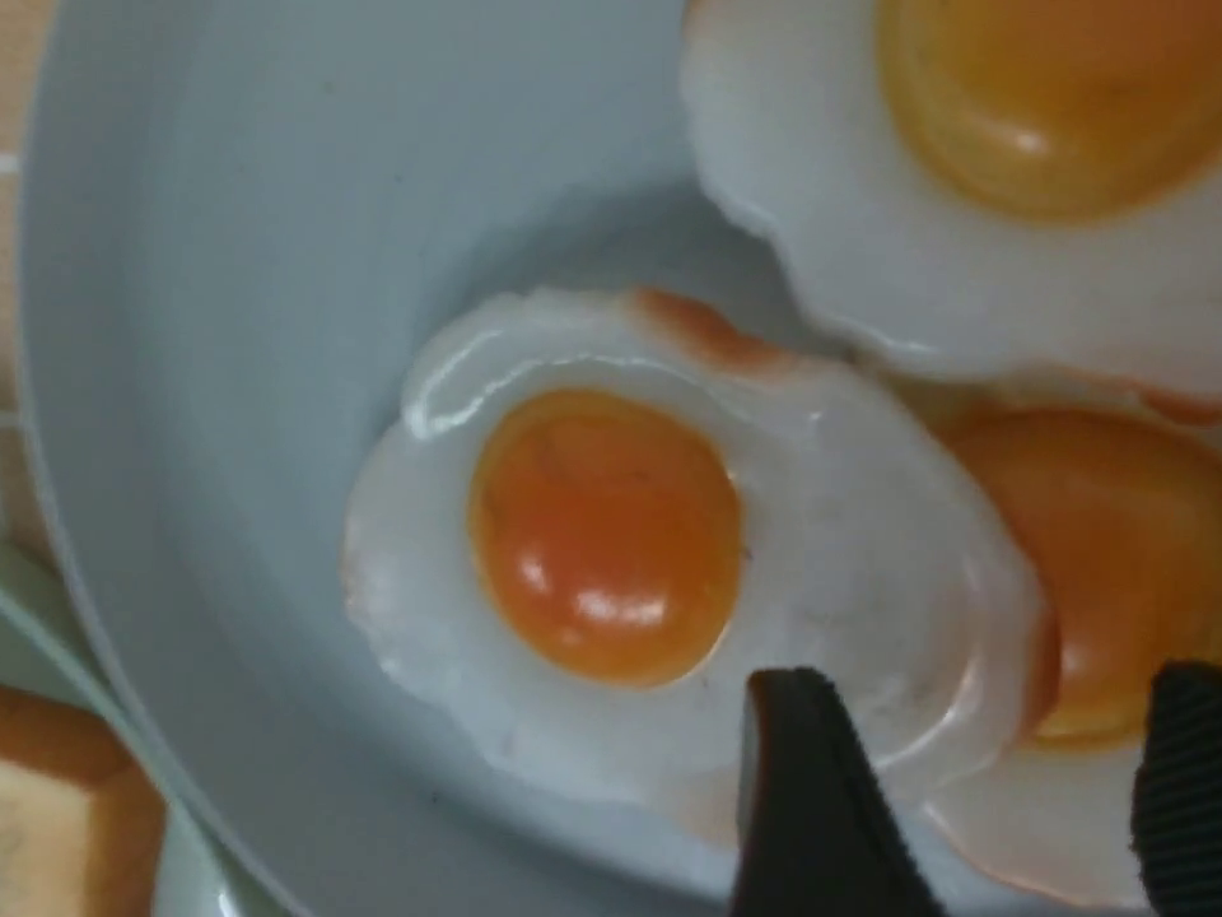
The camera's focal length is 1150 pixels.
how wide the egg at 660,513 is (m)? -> Around 0.083 metres across.
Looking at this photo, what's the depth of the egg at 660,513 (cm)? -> 13.1 centimetres, roughly.
